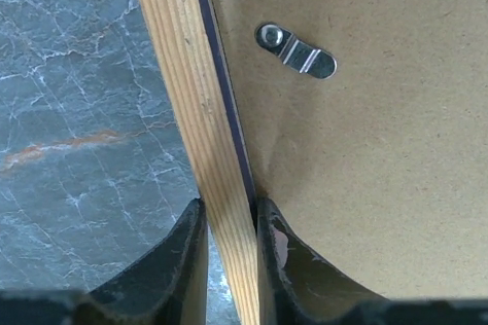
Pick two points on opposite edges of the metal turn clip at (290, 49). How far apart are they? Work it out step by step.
Real size ≈ 2.5 cm
Edge pixels: (257, 31), (333, 73)
Size in pixels = √((333 - 257)² + (73 - 31)²) = 87 px
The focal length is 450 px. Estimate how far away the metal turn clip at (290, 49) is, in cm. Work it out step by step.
Distance from the camera = focal length × real size / size in pixels = 450 × 2.5 / 87 = 12.9 cm
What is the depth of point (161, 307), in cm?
6.4
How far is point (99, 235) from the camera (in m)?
0.187
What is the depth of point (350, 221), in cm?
15.7
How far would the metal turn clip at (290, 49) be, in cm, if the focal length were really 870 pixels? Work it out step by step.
Distance from the camera = focal length × real size / size in pixels = 870 × 2.5 / 87 = 25.0 cm
